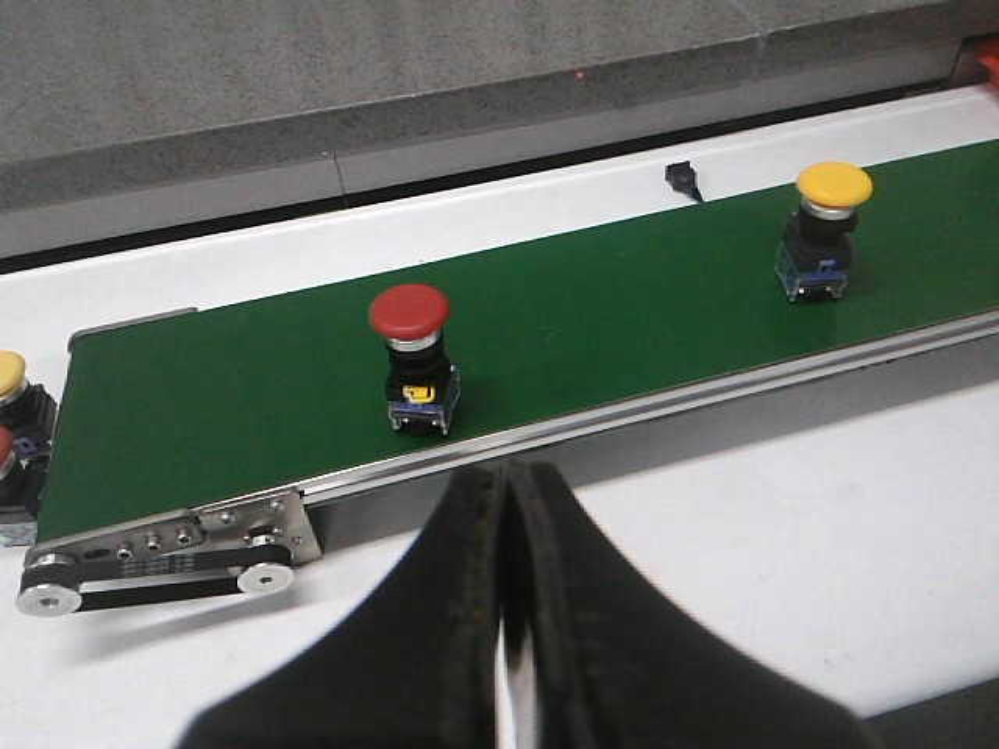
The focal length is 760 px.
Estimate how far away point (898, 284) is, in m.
0.45
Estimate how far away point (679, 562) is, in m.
0.42
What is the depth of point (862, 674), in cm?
37.0
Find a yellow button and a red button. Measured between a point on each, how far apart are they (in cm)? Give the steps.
Yellow button: pixel (831, 183), depth: about 40.9 cm
Red button: pixel (411, 311), depth: about 35.7 cm
Offset in the image plane: about 22.8 cm
Depth offset = 40.9 - 35.7 = 5.2 cm
Distance = sqrt(offset in the image plane^2 + depth offset^2) = sqrt(22.8^2 + 5.2^2) = 23.4 cm
